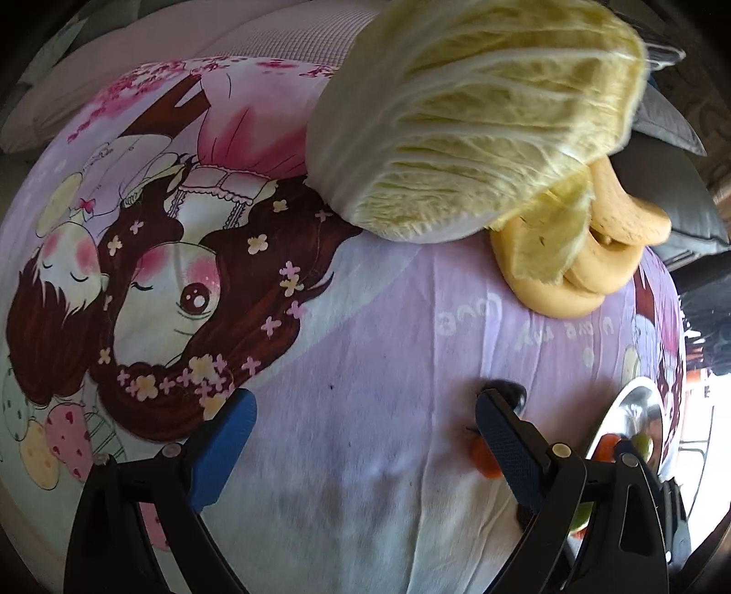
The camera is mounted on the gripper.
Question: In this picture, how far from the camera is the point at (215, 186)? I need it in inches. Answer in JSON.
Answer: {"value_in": 6.1}

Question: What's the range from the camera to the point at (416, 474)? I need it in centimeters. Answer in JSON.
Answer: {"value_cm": 14.5}

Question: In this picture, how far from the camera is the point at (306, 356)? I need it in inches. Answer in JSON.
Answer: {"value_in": 5.9}

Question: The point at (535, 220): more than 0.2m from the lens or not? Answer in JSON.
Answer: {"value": false}

